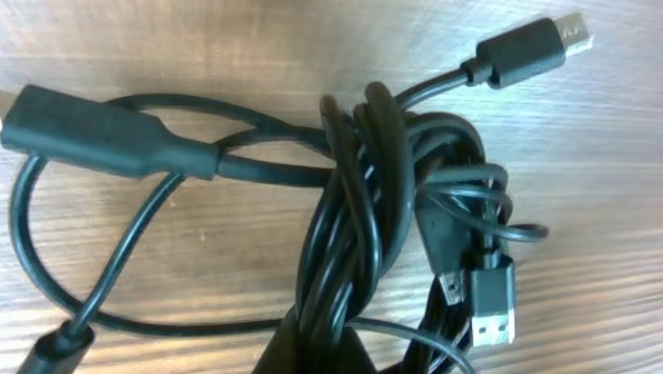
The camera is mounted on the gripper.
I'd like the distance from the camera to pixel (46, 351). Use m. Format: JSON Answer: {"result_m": 0.119}
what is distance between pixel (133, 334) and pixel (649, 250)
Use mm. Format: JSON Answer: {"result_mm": 224}
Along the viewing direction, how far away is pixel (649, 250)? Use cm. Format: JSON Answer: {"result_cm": 21.8}
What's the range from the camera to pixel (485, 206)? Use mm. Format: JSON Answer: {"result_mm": 119}
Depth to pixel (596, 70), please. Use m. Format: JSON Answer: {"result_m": 0.166}
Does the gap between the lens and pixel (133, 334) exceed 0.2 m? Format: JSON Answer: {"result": false}
